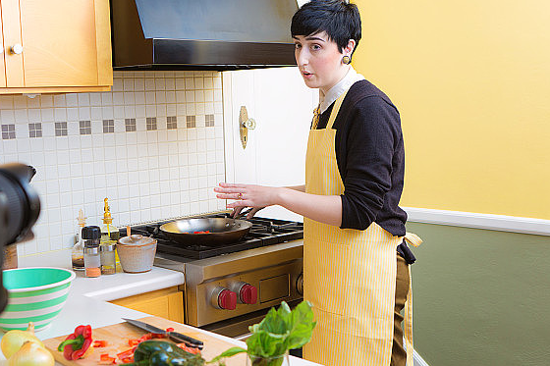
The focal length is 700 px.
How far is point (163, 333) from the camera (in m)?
1.68
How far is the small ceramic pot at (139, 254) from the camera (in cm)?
252.7
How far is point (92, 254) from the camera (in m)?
2.52
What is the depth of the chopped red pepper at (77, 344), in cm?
158.8
